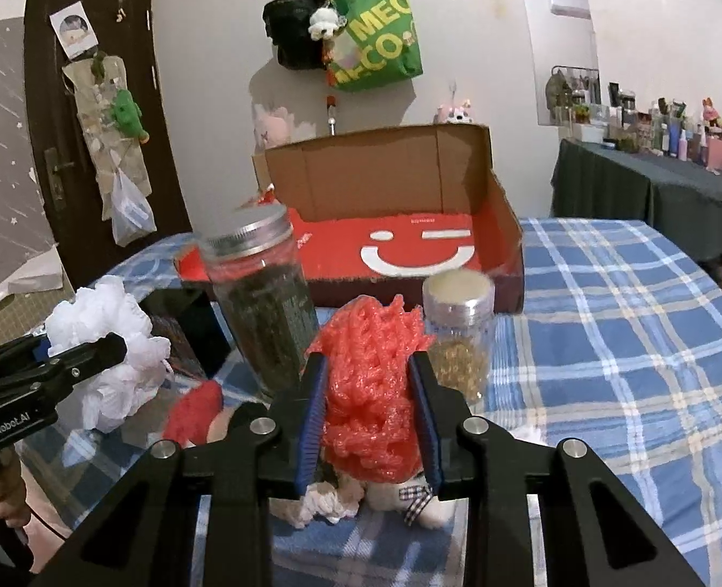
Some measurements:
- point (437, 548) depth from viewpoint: 12.0cm
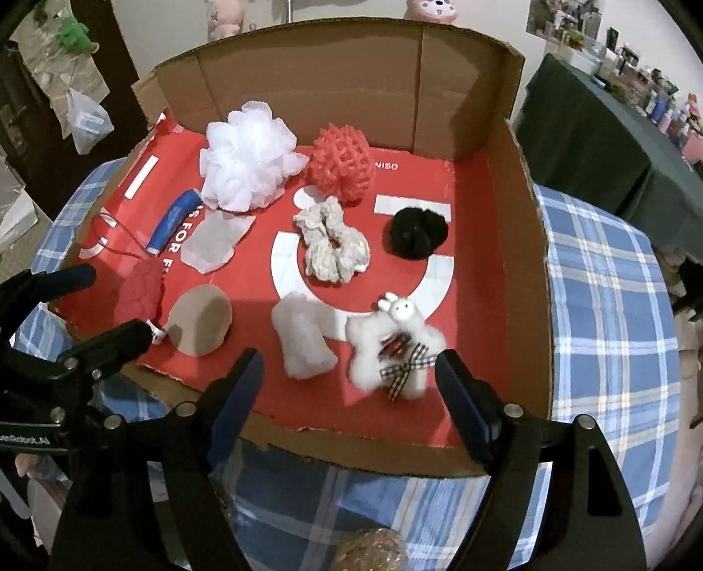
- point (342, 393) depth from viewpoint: 16.1cm
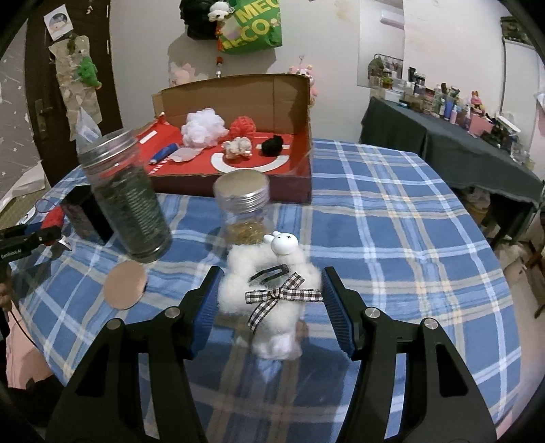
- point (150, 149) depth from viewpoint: 38.4cm
